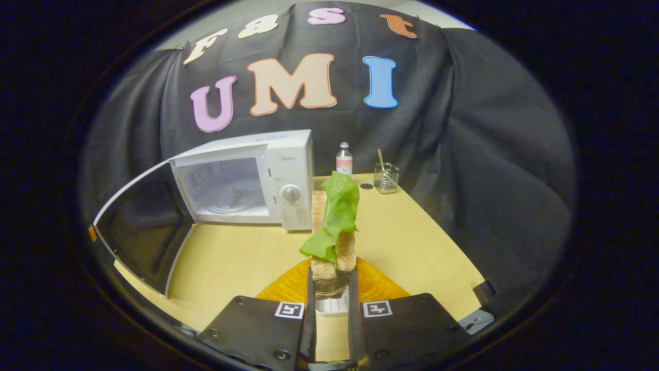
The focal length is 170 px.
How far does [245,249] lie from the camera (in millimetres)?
368

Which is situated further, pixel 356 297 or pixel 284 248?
pixel 284 248

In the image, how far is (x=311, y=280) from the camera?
95mm

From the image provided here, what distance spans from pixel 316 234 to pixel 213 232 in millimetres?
476

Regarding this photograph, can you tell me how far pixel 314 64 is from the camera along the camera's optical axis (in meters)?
0.519

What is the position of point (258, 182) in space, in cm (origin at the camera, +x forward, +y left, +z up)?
(58.4, 27.2, 2.9)

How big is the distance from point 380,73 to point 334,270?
2.743 ft

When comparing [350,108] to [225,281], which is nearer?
[225,281]

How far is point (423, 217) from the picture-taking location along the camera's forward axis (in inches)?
19.18

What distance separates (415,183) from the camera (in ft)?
2.845

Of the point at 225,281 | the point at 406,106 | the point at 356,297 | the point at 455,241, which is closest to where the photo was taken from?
the point at 356,297

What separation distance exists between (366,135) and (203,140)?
0.814 m

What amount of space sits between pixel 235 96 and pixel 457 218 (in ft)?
4.454

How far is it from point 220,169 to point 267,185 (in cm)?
33.4

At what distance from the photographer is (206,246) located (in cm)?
35.3

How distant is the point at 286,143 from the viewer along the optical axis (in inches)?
12.97

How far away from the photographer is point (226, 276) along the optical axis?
11.00 inches

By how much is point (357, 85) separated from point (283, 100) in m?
0.331

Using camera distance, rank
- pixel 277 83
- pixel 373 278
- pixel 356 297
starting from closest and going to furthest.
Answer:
1. pixel 356 297
2. pixel 373 278
3. pixel 277 83

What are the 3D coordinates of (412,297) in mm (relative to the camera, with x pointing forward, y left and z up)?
(61, -43, -64)

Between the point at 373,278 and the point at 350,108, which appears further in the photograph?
the point at 350,108

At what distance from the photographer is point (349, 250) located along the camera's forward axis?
0.115m

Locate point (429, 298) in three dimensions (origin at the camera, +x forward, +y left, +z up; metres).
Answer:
(0.056, -0.052, -0.065)
